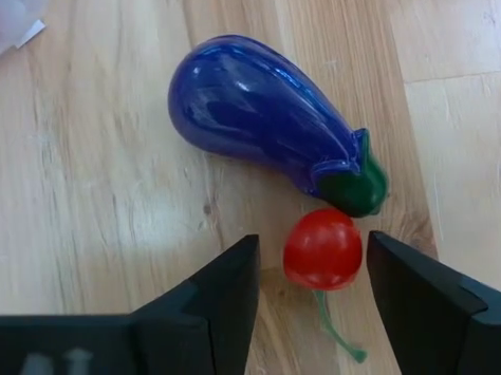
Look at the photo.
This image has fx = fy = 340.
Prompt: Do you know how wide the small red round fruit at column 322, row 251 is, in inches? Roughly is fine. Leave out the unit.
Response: 1

